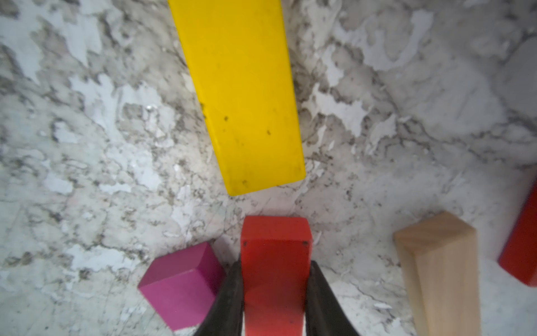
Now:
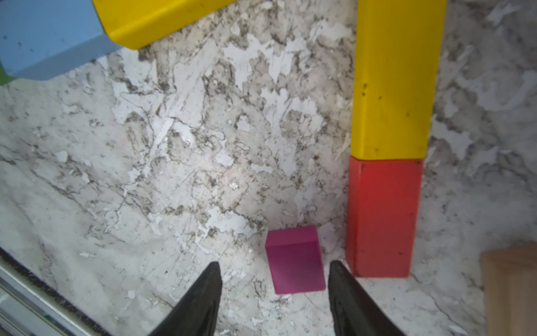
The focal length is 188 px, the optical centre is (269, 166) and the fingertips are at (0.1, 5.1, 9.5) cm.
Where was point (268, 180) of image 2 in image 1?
[130, 201]
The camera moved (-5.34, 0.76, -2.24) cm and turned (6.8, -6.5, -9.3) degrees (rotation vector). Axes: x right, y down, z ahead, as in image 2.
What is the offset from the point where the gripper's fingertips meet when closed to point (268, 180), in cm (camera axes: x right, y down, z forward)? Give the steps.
In image 1: (130, 201)
Lens distortion: small
With the camera's turn undone = (130, 201) rotated by (-6.8, 6.5, 9.3) degrees = (153, 201)
Parallax in x = 153 - 268 = -115 px
Pixels from centre = 153 - 269 = -116 px
Depth = (focal length * move right - pixels from centre * move ahead) / parallax = (188 * (-5.34) - (-116) * (-2.24)) / (-115) = (-1003.92 - 259.84) / (-115) = -1263.76 / (-115) = 11.0 cm
Right of the camera = (x - centre x) * depth / focal length = (268 - 269) * 11.0 / 188 = -0.1 cm
Down from the camera = (y - centre y) * depth / focal length = (180 - 166) * 11.0 / 188 = 0.8 cm
Offset = (right, down, depth) - fingertips = (-0.1, 0.8, 11.0) - (0.1, 5.1, 9.5) = (-0.2, -4.3, 1.5) cm
If I closed now, would that point be between the fingertips? no
